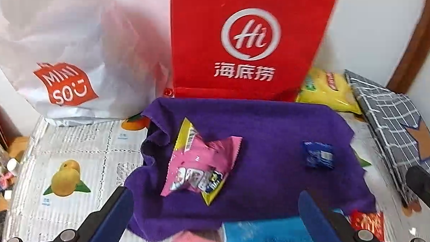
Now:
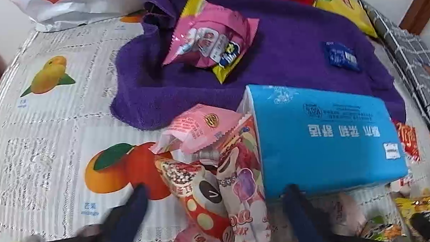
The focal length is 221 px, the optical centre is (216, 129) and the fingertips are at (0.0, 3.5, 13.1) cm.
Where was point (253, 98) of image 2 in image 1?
[226, 235]
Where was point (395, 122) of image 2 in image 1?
[359, 217]
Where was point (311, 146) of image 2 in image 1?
out of view
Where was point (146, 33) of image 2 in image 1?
[147, 165]
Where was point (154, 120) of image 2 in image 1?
[157, 237]
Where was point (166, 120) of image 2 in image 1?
[166, 239]
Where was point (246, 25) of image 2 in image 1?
[229, 148]
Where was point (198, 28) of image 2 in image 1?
[186, 168]
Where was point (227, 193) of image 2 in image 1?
out of view
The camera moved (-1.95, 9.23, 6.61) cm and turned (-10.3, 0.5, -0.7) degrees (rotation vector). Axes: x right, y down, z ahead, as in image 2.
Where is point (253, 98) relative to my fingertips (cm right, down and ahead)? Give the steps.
Match in image 1: (226, 235)
Lens distortion: too large to triangulate
Depth ≈ 15.7 cm
Right of the camera = (x - centre x) * depth / focal length = (253 - 216) * 15.7 / 221 = 2.6 cm
Down from the camera = (y - centre y) * depth / focal length = (98 - 129) * 15.7 / 221 = -2.2 cm
Offset = (right, down, depth) - fingertips = (2.6, -2.2, 15.7) - (0.0, 3.5, 13.1) = (2.6, -5.7, 2.6) cm
Between the fingers? no
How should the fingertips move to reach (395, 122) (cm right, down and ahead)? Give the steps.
Match in image 1: (359, 217)
Lens distortion: too large to triangulate
Depth ≈ 22.1 cm
Right of the camera ≈ 23.7 cm
Down from the camera ≈ -1.0 cm
Offset = (right, down, depth) - fingertips = (23.7, -1.0, 22.1) - (0.0, 3.5, 13.1) = (23.7, -4.5, 9.0) cm
Between the fingers? no
